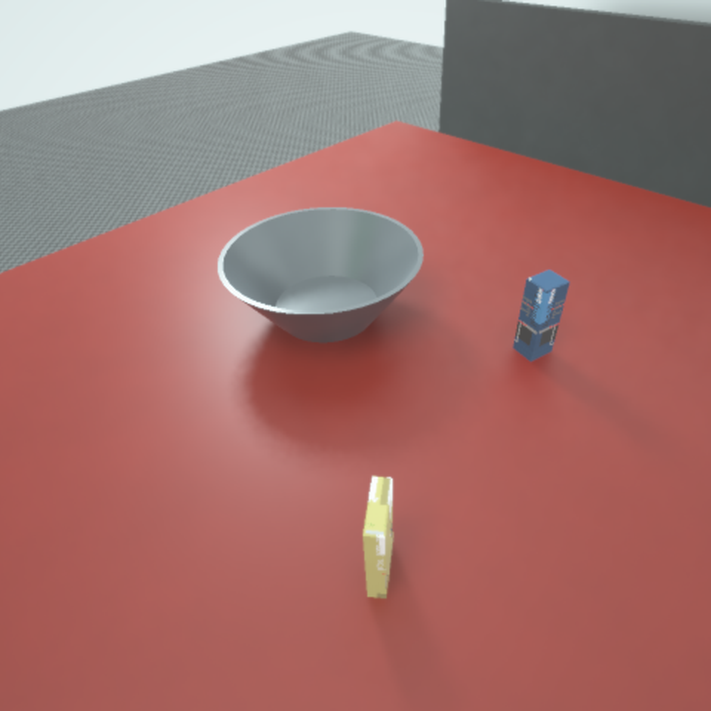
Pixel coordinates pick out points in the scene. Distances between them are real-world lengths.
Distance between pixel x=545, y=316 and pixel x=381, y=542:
0.201 m
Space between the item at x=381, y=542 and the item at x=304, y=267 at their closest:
0.128 m
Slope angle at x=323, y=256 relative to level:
55 degrees
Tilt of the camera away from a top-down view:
49 degrees
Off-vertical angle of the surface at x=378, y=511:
89 degrees
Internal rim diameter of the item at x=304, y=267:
0.142 m
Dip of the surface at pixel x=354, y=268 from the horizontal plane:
55 degrees
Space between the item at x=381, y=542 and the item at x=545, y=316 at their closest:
0.169 m
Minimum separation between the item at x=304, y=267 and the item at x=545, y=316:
0.073 m
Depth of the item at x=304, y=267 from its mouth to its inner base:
0.046 m
